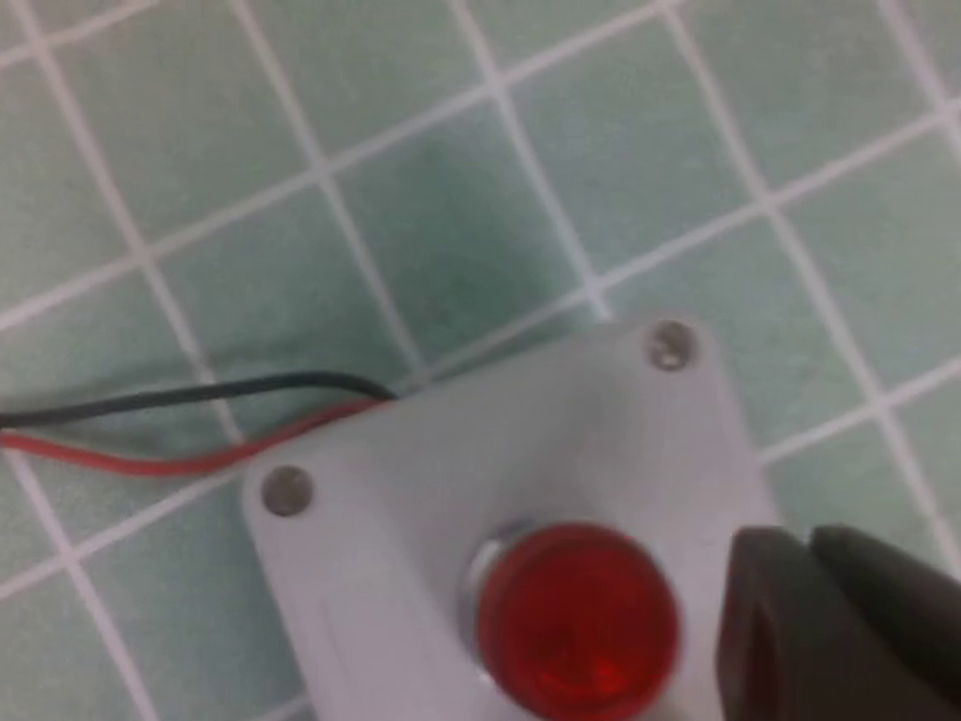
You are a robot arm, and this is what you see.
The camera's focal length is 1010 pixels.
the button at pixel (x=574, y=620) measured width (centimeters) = 2.9
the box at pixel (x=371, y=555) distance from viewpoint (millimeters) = 142
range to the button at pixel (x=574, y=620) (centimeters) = 12.7
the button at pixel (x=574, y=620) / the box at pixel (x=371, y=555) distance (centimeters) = 3.0
